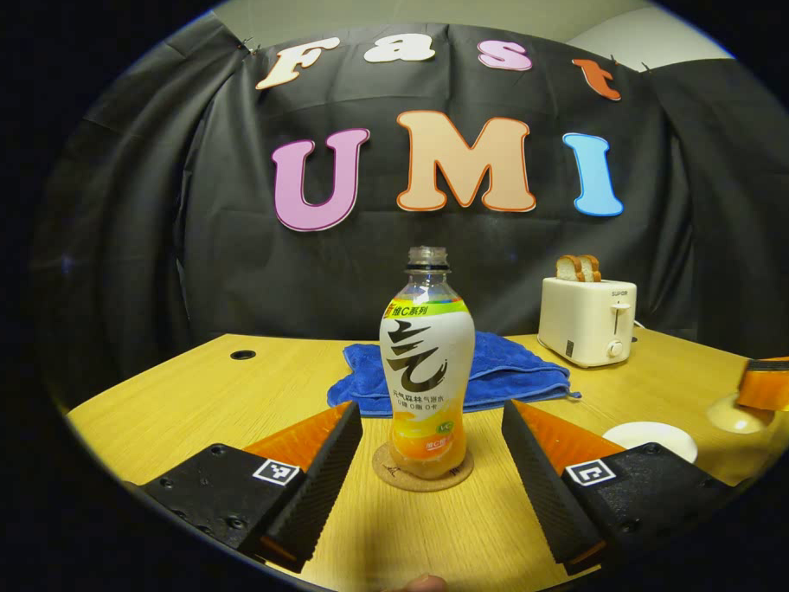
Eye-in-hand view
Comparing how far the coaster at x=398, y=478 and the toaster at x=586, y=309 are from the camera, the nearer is the coaster.
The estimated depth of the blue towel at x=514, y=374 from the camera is 32.4 cm.
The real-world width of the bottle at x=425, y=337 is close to 5.0 cm.
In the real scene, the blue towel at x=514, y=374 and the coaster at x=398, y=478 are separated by 20.8 cm, point to point.
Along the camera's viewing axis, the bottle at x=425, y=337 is 13.7 cm out.
